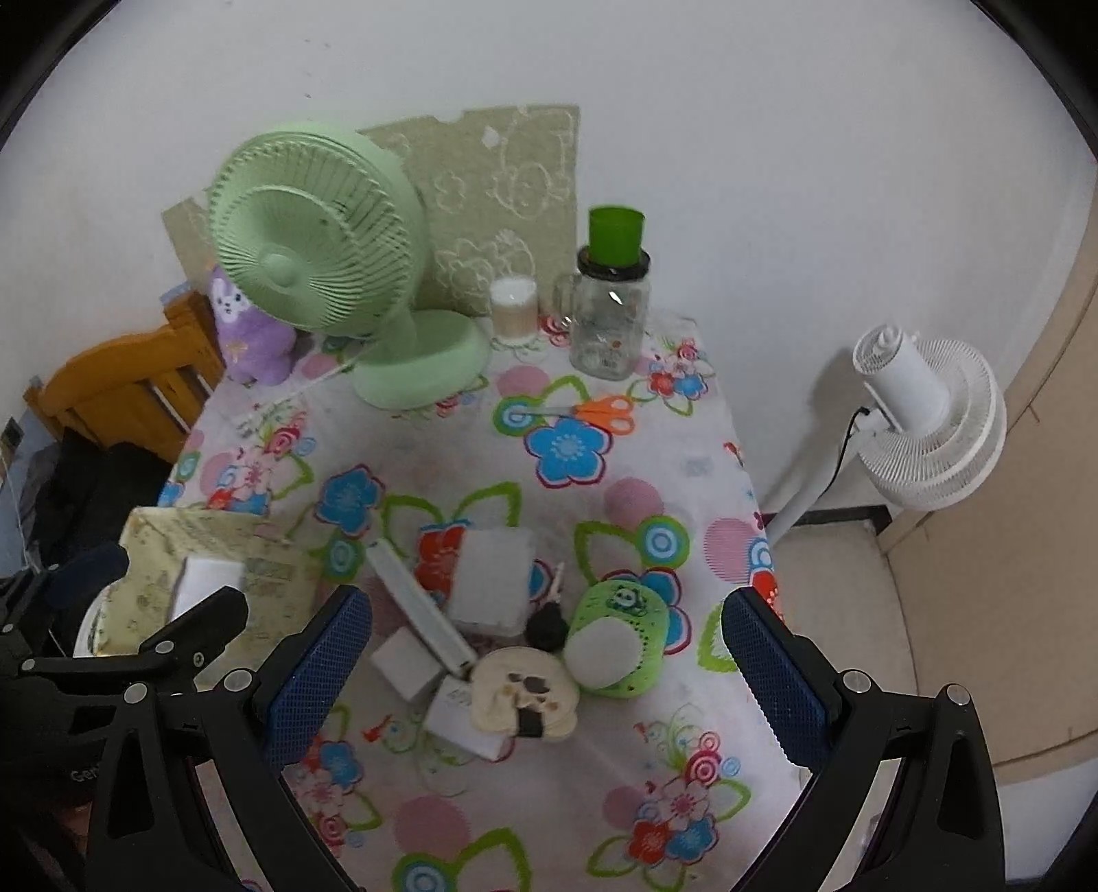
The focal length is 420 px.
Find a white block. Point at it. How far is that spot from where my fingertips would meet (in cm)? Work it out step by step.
Where the fingertips would meet: pixel (548, 586), depth ~ 12.9 cm
White block: pixel (490, 573), depth ~ 30.8 cm
Forward = object depth - fingertip depth = 30.8 - 12.9 = 17.9 cm
Right of the fingertips ~ -4.2 cm
Down from the fingertips ~ 4.1 cm
Straight-line distance = sqrt(forward**2 + right**2 + down**2) = sqrt(17.9**2 + (-4.2)**2 + 4.1**2) = 18.8 cm
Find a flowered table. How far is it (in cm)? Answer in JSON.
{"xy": [534, 810], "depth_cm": 22.7}
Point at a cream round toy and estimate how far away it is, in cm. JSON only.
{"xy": [524, 697], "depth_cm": 25.3}
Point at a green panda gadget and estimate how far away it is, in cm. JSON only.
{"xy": [617, 639], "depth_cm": 28.0}
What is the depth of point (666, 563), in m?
0.338
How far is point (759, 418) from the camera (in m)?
0.725
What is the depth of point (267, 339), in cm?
44.7
